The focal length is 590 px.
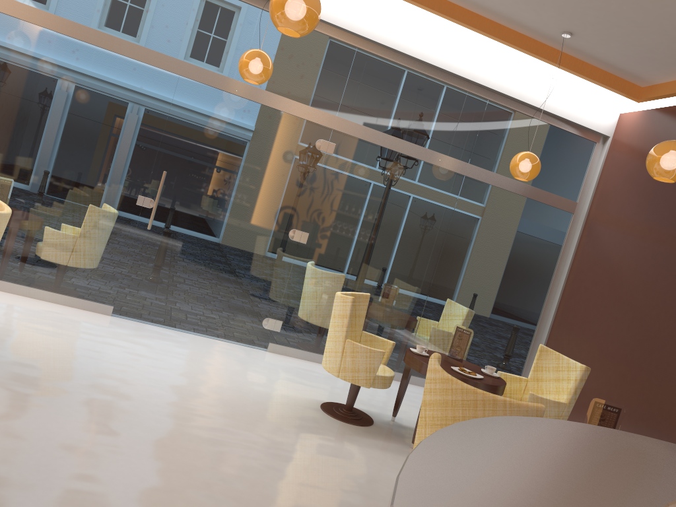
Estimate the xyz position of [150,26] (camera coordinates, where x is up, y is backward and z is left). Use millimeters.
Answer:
(2199, -5660, 1809)

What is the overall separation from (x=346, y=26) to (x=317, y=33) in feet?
1.02

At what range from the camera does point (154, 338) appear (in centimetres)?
555

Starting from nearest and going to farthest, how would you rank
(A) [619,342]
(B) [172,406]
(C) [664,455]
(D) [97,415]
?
(C) [664,455]
(D) [97,415]
(B) [172,406]
(A) [619,342]

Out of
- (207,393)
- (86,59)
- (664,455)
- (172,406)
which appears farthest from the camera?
(86,59)

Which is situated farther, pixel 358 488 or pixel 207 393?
pixel 207 393

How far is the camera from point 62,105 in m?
5.54

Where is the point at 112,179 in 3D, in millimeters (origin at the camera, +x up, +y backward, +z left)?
(722, -5742, 2211)

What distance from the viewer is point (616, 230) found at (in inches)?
259

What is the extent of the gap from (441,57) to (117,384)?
4.64m

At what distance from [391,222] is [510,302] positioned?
6.05ft

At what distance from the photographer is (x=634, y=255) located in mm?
6223

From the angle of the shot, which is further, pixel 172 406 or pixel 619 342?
pixel 619 342

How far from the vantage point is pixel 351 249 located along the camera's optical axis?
255 inches

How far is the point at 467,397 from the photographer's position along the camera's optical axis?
275 centimetres

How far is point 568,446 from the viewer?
5.68ft

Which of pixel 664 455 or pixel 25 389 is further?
pixel 25 389

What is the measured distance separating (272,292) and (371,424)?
6.44ft

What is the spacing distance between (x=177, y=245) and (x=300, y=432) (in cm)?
258

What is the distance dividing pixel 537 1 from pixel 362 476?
436 cm

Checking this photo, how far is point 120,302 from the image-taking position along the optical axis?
5.90 metres

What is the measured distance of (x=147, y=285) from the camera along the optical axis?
19.5 ft

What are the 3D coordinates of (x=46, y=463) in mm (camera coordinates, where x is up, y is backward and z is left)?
(-1029, -2875, 1432)
